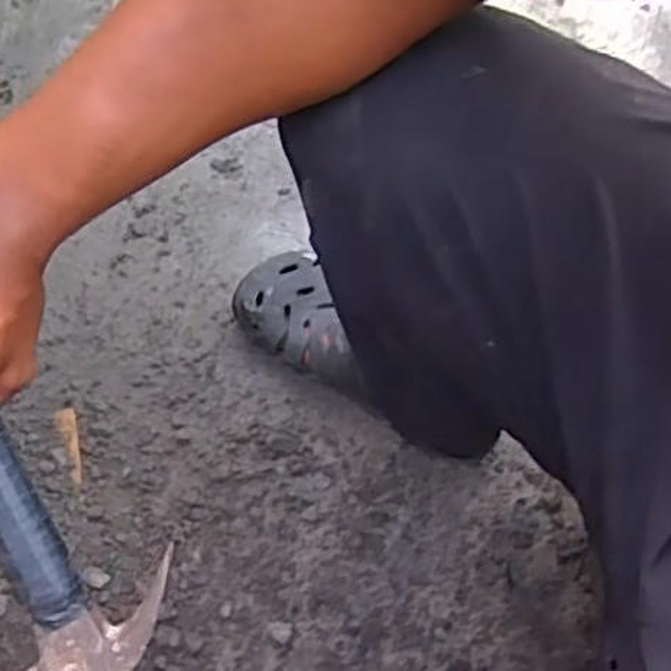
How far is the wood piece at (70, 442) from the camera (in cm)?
83.7
